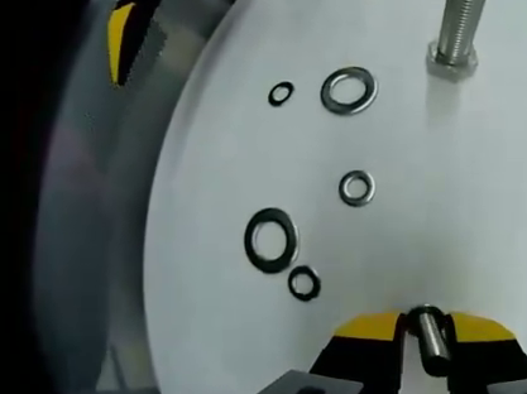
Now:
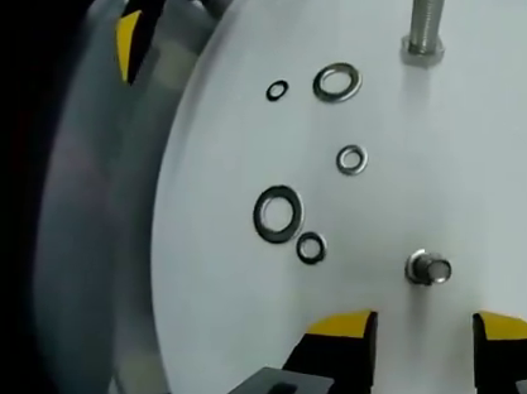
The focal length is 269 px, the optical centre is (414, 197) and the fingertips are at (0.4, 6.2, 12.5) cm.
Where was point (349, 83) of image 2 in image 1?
[363, 93]
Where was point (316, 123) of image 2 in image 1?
[321, 136]
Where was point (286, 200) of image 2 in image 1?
[280, 226]
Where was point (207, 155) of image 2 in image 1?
[202, 160]
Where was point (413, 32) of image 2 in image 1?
[443, 38]
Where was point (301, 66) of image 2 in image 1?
[311, 67]
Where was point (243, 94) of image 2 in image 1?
[245, 94]
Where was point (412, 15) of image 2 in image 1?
[443, 18]
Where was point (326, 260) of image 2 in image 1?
[320, 296]
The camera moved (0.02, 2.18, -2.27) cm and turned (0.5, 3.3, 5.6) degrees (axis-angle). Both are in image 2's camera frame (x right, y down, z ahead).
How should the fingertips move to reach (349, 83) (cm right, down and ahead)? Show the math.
Same point in image 1: (363, 93)
Lens distortion: too large to triangulate
Depth by eye ≈ 17.1 cm
Right of the camera ≈ -4.5 cm
Down from the camera ≈ -7.9 cm
Offset = (right, down, depth) - fingertips = (-4.5, -7.9, 17.1) - (0.4, 6.2, 12.5) = (-4.9, -14.1, 4.6) cm
If I closed now, would that point be between the fingertips? no
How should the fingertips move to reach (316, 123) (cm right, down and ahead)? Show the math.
Same point in image 1: (321, 136)
Lens distortion: too large to triangulate
Depth by eye ≈ 16.3 cm
Right of the camera ≈ -6.4 cm
Down from the camera ≈ -4.9 cm
Offset = (right, down, depth) - fingertips = (-6.4, -4.9, 16.3) - (0.4, 6.2, 12.5) = (-6.8, -11.1, 3.8) cm
If I closed now, would that point be between the fingertips? no
